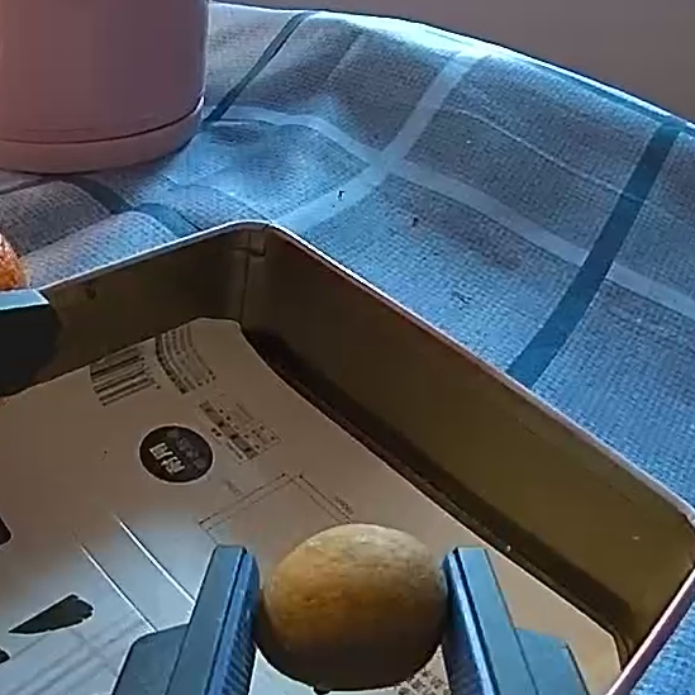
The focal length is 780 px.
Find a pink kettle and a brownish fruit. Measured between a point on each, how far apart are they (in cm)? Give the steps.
Pink kettle: pixel (62, 1), depth ~ 27.7 cm
Brownish fruit: pixel (350, 613), depth ~ 10.1 cm
Gap in the image plane ~ 21.5 cm
Depth gap = 27.7 - 10.1 = 17.6 cm
Distance = sqrt(gap in the image plane**2 + depth gap**2) = sqrt(21.5**2 + 17.6**2) = 27.8 cm
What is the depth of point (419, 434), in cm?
20.0
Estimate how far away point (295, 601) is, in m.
0.104
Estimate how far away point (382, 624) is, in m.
0.101
